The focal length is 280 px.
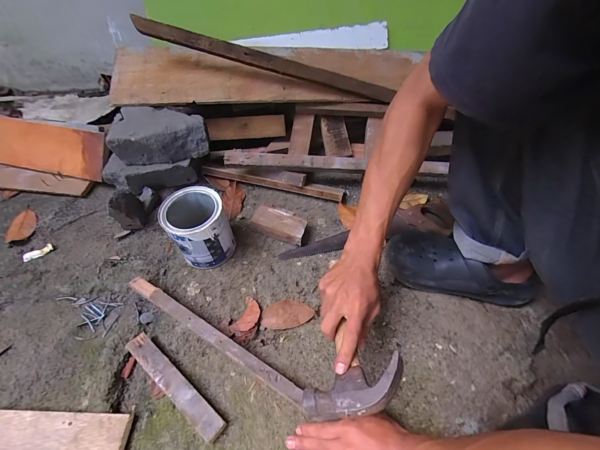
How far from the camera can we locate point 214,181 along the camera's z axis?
688 mm

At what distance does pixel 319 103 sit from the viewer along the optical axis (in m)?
0.688

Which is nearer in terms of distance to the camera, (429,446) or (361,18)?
(429,446)

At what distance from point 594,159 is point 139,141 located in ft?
2.316

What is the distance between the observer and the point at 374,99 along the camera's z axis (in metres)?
0.670

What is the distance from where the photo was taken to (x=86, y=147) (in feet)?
2.055

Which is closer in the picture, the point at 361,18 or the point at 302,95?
the point at 302,95

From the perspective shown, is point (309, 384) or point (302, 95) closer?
point (309, 384)

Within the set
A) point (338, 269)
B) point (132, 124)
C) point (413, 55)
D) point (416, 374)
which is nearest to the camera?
point (338, 269)

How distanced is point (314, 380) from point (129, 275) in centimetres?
40.4

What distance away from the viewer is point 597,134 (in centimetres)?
29.4

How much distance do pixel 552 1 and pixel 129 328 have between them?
2.185ft

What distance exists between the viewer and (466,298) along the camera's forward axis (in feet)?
1.763

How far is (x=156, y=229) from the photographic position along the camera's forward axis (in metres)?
0.607

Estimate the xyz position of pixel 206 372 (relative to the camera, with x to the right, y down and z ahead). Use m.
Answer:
(-0.153, 0.241, 0.453)

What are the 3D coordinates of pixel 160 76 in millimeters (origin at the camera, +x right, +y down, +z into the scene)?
(-321, -342, 639)

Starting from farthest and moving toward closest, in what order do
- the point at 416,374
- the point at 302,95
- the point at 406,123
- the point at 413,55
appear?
the point at 413,55
the point at 302,95
the point at 416,374
the point at 406,123

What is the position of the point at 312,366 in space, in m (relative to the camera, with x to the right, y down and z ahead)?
(0.020, 0.236, 0.462)

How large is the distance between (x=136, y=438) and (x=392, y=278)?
49.8cm

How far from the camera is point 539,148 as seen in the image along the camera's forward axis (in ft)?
1.106

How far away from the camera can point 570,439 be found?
16.8 cm

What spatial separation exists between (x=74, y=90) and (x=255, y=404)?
3.442 ft

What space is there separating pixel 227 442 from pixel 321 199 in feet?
1.609
